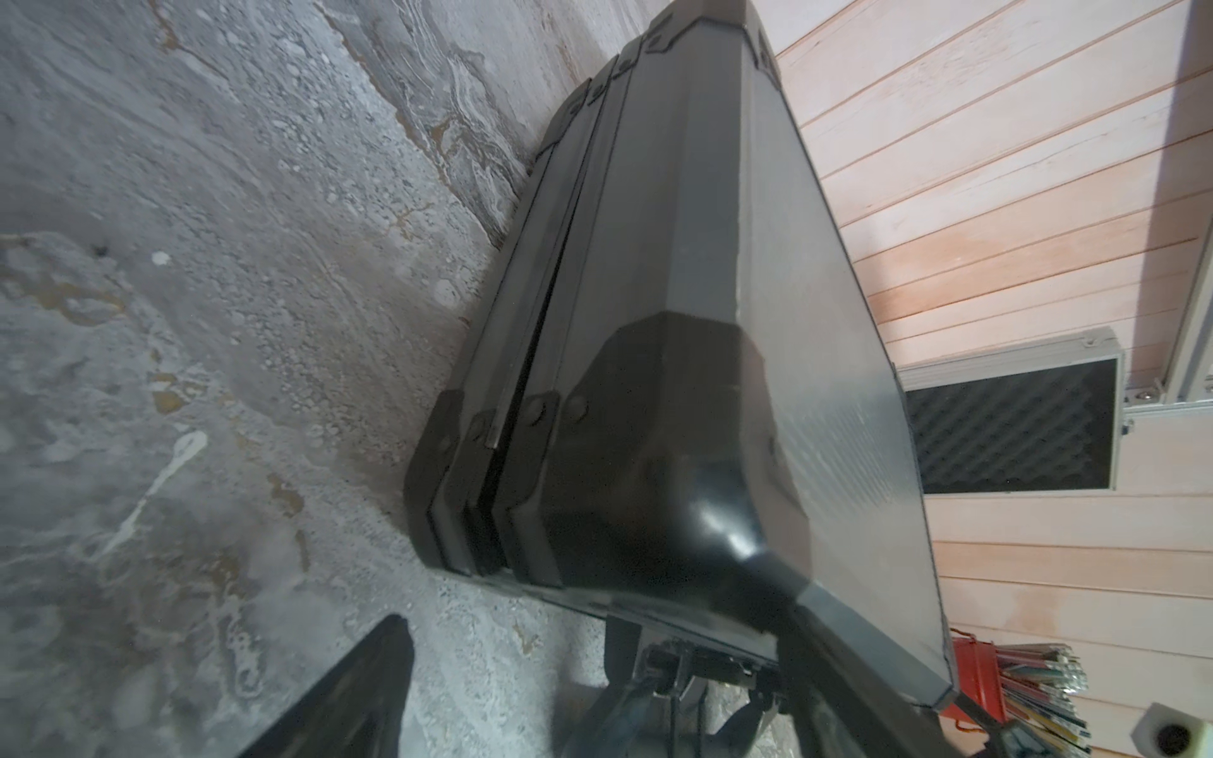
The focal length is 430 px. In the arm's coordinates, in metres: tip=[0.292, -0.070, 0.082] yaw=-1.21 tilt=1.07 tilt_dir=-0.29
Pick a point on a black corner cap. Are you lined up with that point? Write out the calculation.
Black corner cap: pixel (440, 438)
Going straight down, the gripper lands at: (439, 598)
Error right in the image ~ -0.018 m
Error up in the image ~ 0.044 m
Image right, in the arm's axes = (cos(yaw), sin(yaw)) = (cos(-1.21), sin(-1.21)) = (0.353, -0.936)
Image up, in the arm's axes = (-sin(yaw), cos(yaw)) = (0.936, 0.353)
Move = error right * image right + error up * image up = -0.018 * (0.353, -0.936) + 0.044 * (0.936, 0.353) = (0.035, 0.032) m
Goal = tip + move = (0.292, -0.070) + (0.035, 0.032) = (0.327, -0.038) m
Length of the move = sqrt(0.035**2 + 0.032**2) = 0.047 m
Lined up (within 0.02 m)? 0.047 >= 0.02, so no
